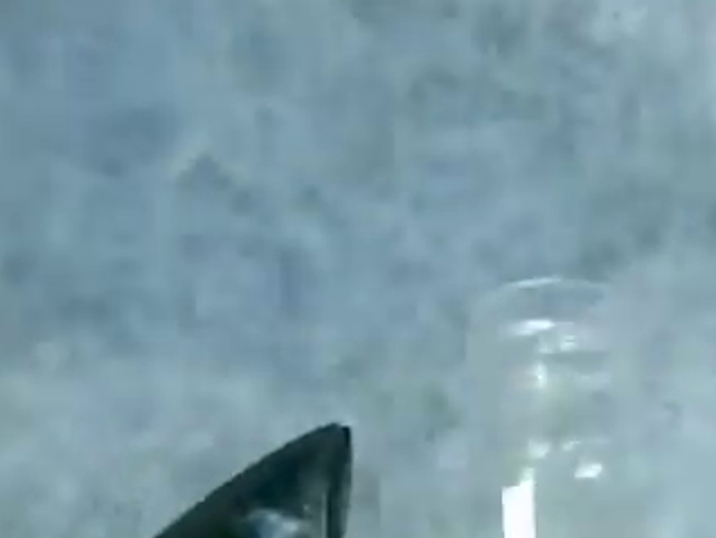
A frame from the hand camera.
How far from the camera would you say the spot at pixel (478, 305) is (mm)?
126 mm.
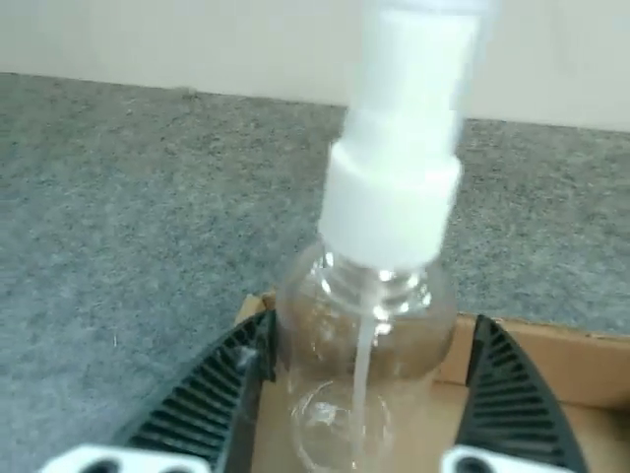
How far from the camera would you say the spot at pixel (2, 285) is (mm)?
224 mm.
